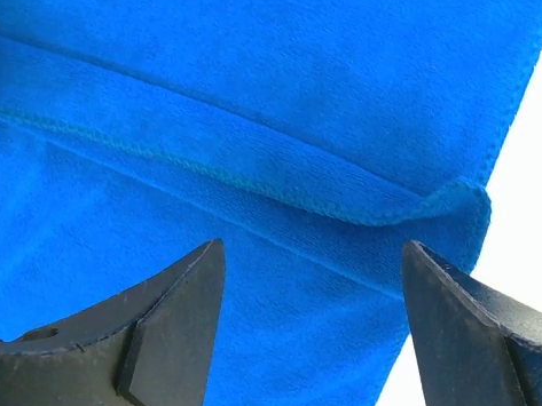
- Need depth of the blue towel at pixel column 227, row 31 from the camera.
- 180 millimetres
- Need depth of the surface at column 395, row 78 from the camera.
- 164 millimetres
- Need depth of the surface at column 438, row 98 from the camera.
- 160 millimetres
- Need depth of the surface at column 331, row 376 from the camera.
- 215 millimetres
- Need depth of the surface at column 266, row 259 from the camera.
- 206 millimetres
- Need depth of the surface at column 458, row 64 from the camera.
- 155 millimetres
